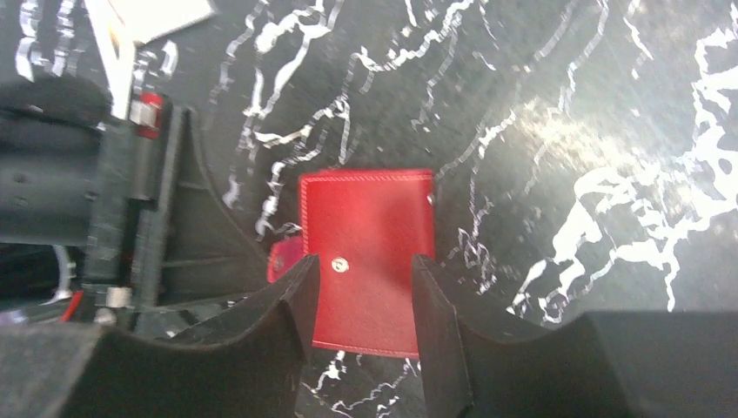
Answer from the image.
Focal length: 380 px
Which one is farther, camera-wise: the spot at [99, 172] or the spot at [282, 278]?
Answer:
spot at [99, 172]
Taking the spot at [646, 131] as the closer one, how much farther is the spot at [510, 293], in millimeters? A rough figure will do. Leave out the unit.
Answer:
28
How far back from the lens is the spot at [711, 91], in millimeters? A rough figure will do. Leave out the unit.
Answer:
165
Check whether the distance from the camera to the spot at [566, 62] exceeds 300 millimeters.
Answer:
no
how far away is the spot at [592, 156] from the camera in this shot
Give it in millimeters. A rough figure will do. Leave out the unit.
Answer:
184
